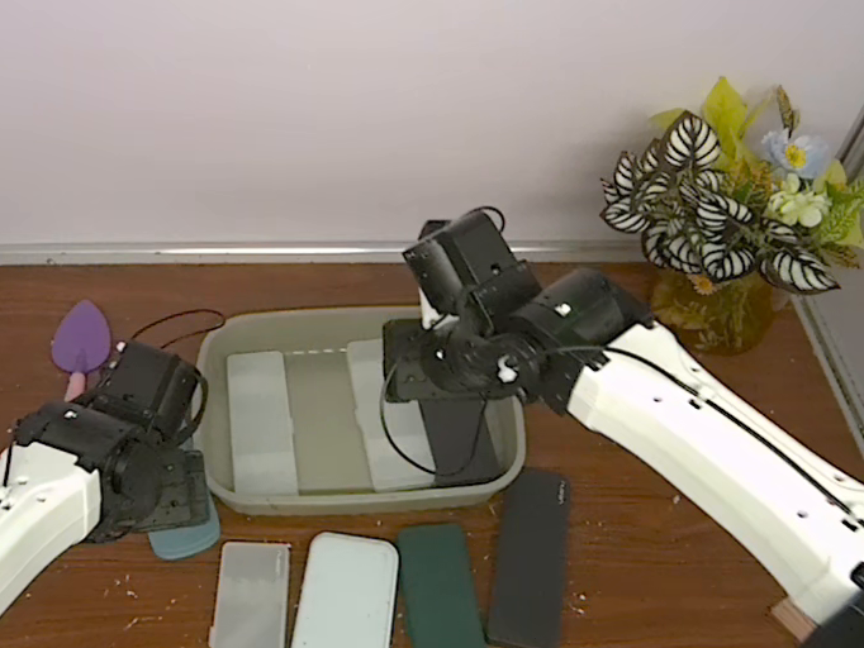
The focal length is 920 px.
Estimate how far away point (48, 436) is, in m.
0.606
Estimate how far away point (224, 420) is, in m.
1.039
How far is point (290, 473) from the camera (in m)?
0.999
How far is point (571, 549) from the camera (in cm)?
97.1
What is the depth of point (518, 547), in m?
0.956
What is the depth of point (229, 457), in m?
1.014
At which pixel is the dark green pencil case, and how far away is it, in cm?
(442, 596), 90.2 cm
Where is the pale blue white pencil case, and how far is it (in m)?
(346, 613), 0.888 m
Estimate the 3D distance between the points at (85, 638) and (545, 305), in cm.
59.7
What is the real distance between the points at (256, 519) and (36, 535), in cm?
46.0
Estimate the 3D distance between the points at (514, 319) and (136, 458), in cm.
26.7
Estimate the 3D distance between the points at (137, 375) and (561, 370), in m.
0.312
